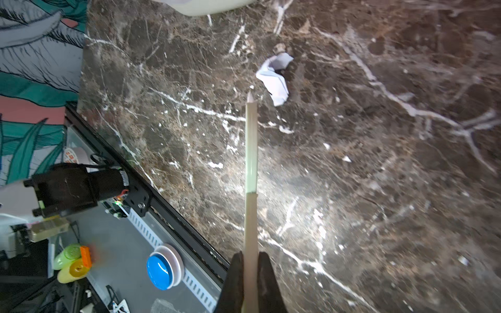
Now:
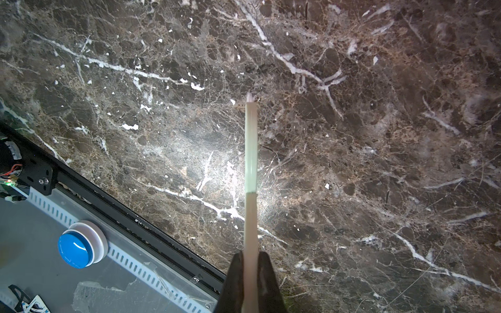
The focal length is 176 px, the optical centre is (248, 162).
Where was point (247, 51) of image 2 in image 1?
[348, 93]
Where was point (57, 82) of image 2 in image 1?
[160, 125]
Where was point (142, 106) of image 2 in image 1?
[228, 147]
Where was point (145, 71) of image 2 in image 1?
[235, 115]
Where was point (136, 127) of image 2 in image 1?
[221, 165]
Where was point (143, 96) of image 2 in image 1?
[230, 138]
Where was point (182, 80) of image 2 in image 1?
[270, 123]
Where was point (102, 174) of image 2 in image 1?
[187, 205]
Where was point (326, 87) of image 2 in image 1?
[467, 132]
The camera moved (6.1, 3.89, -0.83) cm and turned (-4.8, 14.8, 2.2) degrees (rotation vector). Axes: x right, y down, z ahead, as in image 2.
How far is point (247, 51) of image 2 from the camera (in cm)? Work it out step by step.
In image 1: (348, 93)
Lens distortion: small, but non-square pixels can throw off triangulation
Depth ≈ 23.4 cm
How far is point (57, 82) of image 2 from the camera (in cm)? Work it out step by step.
In image 1: (160, 125)
Lens distortion: small
Corrected for the turn = (160, 125) rotated by (4.8, -14.8, -2.2) degrees = (88, 105)
Disparity in x = 88 − 57 = 31 px
Pixels from centre = 88 − 248 = -160 px
Depth = (focal length × move right − pixels from centre × move ahead) ÷ disparity = (176 × 6.1 − (-160) × (-0.83)) ÷ 31 = (1073.6 − 132.8) ÷ 31 = 940.8 ÷ 31 = 30.3 cm
